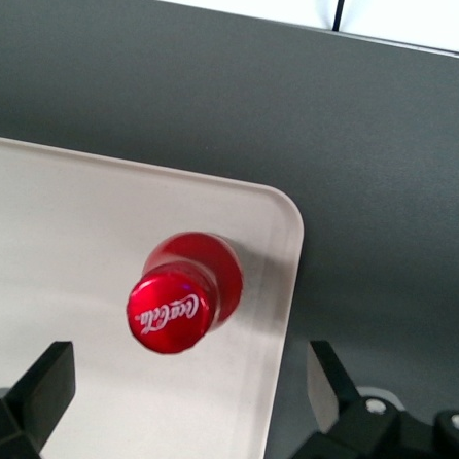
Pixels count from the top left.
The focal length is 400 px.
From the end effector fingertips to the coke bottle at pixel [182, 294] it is 4.2cm.
